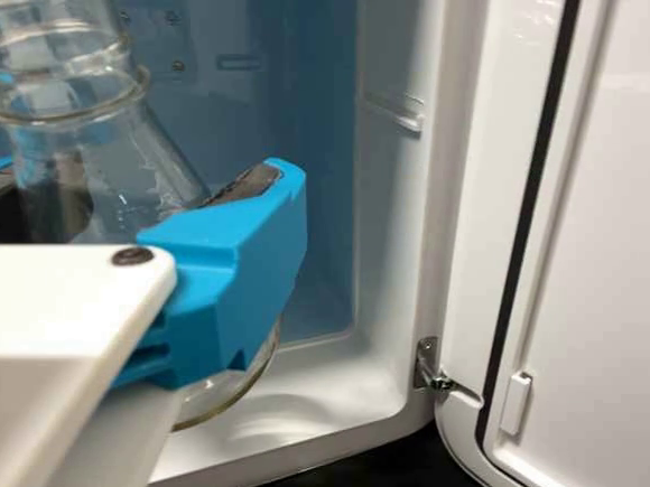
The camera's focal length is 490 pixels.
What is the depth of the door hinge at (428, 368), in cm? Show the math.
Real span ≈ 2.8 cm
Endpoints: (418, 341), (437, 391)
Span in the image = √((437 − 418)² + (391 − 341)²) = 53 px
Distance = focal length × real span ÷ span in the image = 490 × 2.8 ÷ 53 = 25.9 cm
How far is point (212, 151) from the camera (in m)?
0.369
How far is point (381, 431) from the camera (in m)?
0.280
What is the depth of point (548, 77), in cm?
17.0
